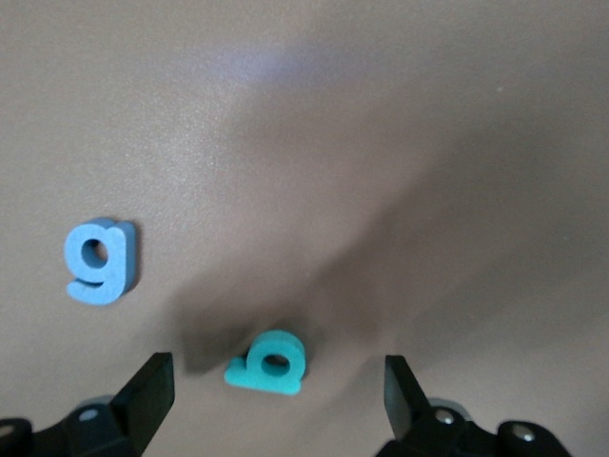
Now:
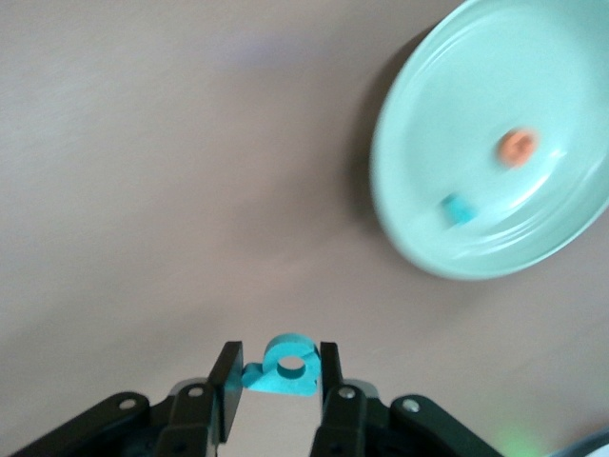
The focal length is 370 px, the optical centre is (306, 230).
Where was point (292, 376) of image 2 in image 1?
moved
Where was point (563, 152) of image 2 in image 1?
out of view
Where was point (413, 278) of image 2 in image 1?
out of view
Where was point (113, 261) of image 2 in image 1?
[384, 75]
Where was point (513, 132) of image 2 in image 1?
out of view
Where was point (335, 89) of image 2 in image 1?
out of view
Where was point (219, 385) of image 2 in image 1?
on the gripper
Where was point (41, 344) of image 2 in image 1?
[257, 285]
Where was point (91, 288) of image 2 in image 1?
[344, 144]
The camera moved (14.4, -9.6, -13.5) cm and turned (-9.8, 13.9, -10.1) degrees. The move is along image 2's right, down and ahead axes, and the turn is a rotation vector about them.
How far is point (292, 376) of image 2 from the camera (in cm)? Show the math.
Match in image 1: it moved, so can't triangulate
Depth by eye ~ 15.3 cm
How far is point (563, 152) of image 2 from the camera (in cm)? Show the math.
Match in image 1: out of view, so can't triangulate
Depth by eye ~ 27.3 cm
